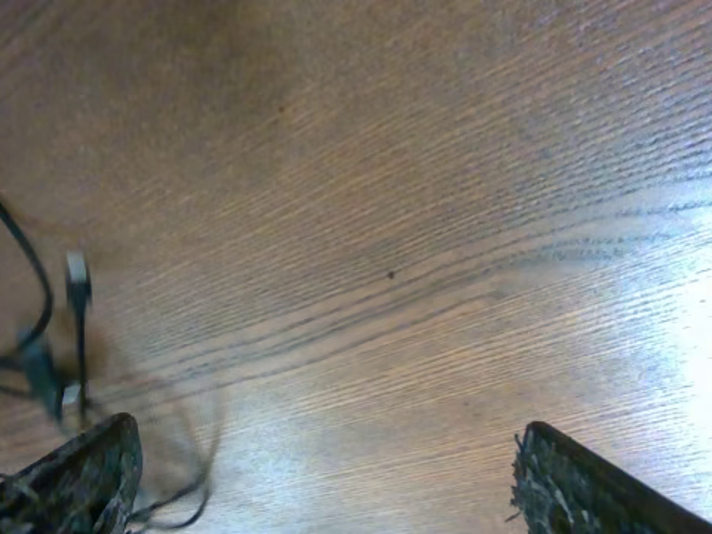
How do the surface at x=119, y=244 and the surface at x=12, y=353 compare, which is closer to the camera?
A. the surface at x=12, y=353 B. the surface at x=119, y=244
B
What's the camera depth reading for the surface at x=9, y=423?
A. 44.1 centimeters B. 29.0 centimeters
B
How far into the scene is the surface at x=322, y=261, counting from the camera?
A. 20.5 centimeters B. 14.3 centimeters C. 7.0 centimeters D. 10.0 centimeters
A
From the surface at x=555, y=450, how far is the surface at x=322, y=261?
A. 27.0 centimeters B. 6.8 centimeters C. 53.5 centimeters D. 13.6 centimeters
D
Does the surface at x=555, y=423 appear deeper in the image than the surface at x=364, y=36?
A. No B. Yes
B
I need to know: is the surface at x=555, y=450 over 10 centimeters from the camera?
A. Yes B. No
B
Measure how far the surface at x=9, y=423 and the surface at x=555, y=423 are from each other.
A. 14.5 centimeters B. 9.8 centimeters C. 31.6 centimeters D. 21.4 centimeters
C
